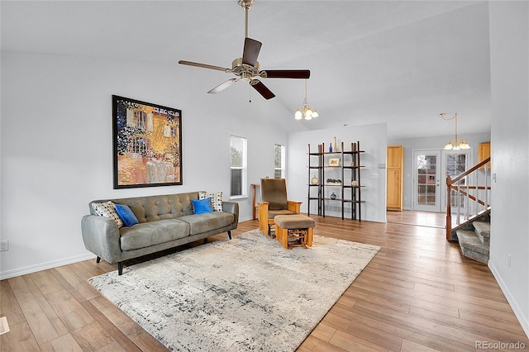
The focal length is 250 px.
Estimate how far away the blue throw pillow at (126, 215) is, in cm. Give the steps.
Edge pixels: (118, 204), (131, 226)
True size ~ 34.1 cm
Apparent size = sqrt((131 - 118)**2 + (226 - 204)**2) = 26 px
Depth = focal length * true size / apparent size = 250 * 34.1 / 26 = 327.9 cm
